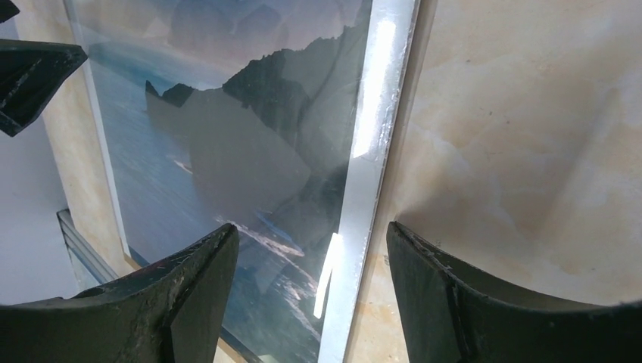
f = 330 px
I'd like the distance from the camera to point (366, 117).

about 13.8 centimeters

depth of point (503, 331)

about 5.7 centimeters

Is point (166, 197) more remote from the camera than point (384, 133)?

yes

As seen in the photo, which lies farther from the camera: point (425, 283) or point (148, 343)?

point (425, 283)

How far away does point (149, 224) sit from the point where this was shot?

about 31.7 centimeters

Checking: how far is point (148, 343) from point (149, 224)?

about 27.9 centimeters

